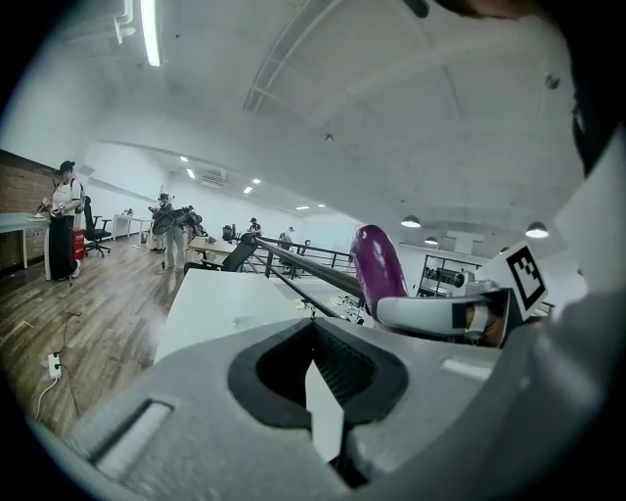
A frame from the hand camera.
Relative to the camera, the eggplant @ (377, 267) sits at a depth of 13.8 centimetres.
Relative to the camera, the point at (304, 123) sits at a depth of 234.3 centimetres.
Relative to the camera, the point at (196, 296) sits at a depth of 59.0 centimetres.
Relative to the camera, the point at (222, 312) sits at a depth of 54.7 centimetres.
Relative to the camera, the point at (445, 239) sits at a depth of 481.2 centimetres.
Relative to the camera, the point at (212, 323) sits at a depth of 46.0 centimetres.
